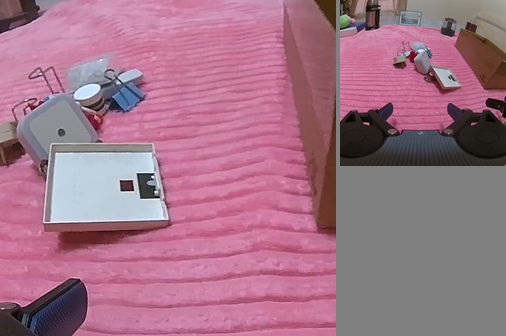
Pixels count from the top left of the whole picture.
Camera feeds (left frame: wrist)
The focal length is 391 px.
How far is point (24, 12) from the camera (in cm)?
77.8
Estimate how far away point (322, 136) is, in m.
0.225
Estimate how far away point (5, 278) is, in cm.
24.3
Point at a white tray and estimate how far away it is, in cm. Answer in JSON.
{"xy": [105, 194], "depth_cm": 28.3}
